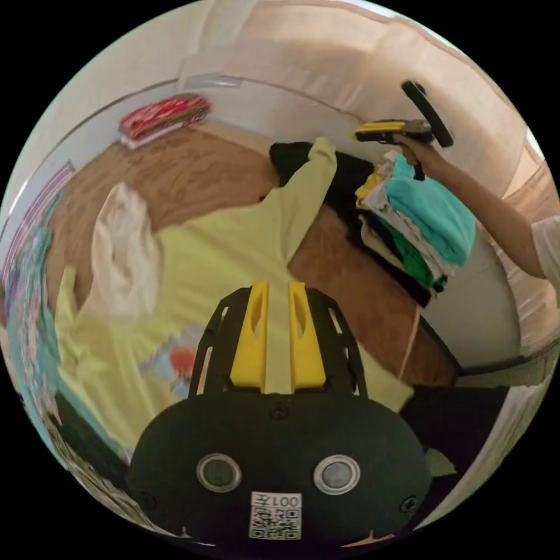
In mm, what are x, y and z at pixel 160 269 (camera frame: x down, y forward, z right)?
(-36, 320, -290)

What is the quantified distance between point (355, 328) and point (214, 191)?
609 millimetres

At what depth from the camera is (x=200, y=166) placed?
52.9cm

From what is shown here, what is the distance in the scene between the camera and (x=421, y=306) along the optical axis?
1.439ft

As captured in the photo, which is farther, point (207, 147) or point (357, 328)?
point (207, 147)

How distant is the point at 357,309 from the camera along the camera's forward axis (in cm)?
40.6

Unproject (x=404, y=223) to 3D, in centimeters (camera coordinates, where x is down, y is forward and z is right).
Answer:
(-16.5, 35.7, 32.8)

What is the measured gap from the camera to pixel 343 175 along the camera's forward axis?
458 millimetres

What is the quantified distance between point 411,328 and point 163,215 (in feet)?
2.83

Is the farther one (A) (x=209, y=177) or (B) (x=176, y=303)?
(A) (x=209, y=177)

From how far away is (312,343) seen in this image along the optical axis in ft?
0.26

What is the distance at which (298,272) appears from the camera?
1.374 ft

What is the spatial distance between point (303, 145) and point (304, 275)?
1.764 ft

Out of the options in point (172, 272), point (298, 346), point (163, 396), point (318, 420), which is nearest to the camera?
point (318, 420)

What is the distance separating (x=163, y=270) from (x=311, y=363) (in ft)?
1.29

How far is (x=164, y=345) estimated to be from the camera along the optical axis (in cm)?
26.5

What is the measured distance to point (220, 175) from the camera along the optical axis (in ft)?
1.71

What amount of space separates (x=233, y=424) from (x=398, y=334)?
20.06 inches

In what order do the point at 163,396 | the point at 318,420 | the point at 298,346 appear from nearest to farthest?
1. the point at 318,420
2. the point at 298,346
3. the point at 163,396

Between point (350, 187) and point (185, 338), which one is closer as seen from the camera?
point (185, 338)

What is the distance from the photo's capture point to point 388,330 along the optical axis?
0.40 metres

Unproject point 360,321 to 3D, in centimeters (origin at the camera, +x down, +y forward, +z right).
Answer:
(9.6, 39.3, 20.0)

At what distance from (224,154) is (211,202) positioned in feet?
1.12
